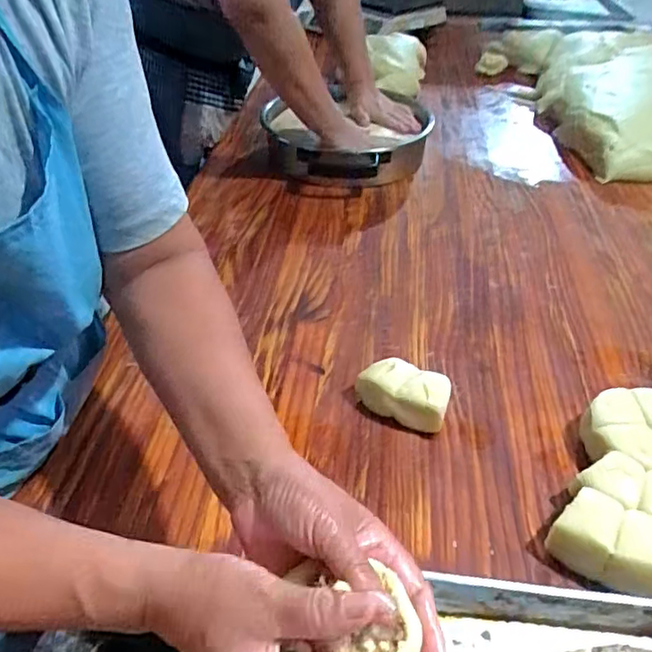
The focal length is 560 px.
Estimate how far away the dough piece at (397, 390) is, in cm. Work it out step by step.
Edges: (356, 376), (447, 410)
Real span ≈ 10.7 cm
Span in the image = √((447 − 356)² + (410 − 376)²) = 97 px
Depth = focal length × real span ÷ span in the image = 560 × 10.7 ÷ 97 = 61.8 cm
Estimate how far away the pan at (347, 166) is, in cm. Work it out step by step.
Edges: (263, 129), (435, 121)
Real span ≈ 33.6 cm
Span in the image = √((435 − 263)² + (129 − 121)²) = 172 px
Depth = focal length × real span ÷ span in the image = 560 × 33.6 ÷ 172 = 109.4 cm
